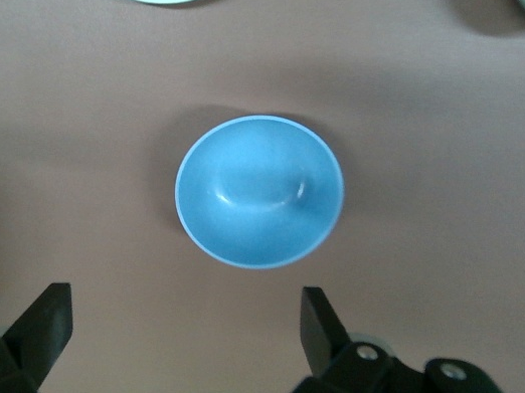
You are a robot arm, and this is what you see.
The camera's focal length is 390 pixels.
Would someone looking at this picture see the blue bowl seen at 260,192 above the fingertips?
yes
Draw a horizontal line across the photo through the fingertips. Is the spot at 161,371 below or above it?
below
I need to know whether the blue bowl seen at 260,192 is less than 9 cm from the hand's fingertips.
no
